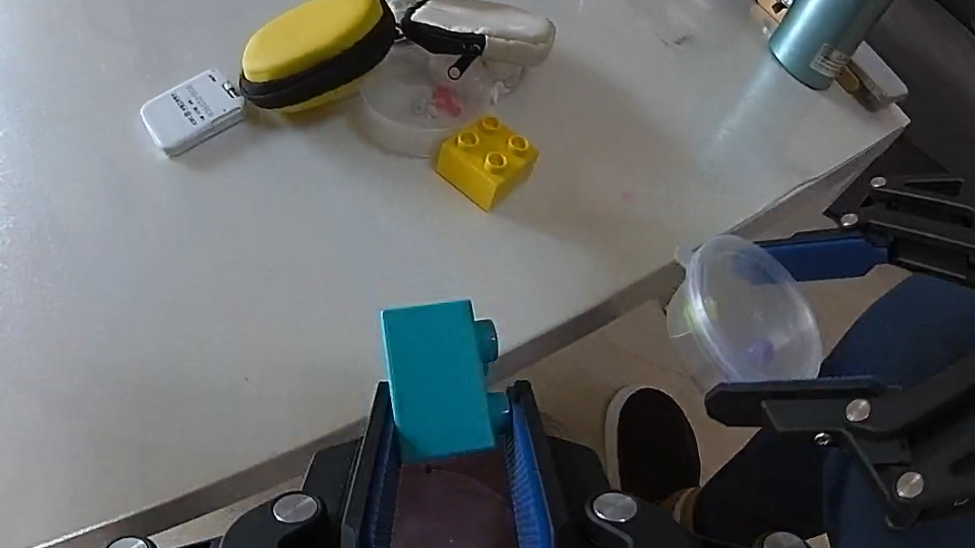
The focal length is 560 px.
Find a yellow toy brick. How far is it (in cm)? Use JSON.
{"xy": [485, 161], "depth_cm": 23.3}
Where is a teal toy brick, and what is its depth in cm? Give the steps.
Pixel: (439, 354)
Endpoints: (433, 304), (457, 454)
Size in pixels = √((457 − 433)² + (454 − 304)²) = 152 px
Real size ≈ 3.1 cm
Distance = focal length × real size ÷ size in pixels = 560 × 3.1 ÷ 152 = 11.4 cm
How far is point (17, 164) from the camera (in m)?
0.219
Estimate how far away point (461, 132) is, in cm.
24.0
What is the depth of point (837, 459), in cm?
27.0
